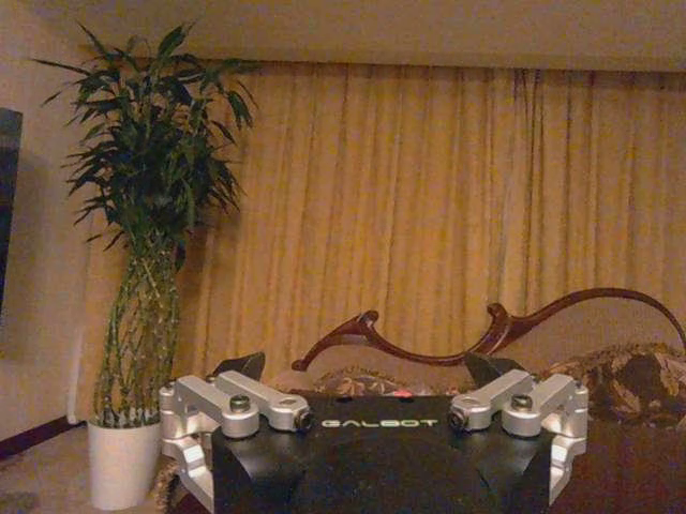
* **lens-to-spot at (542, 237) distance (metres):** 2.36
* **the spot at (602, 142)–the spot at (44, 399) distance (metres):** 3.47
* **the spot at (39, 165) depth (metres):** 2.20
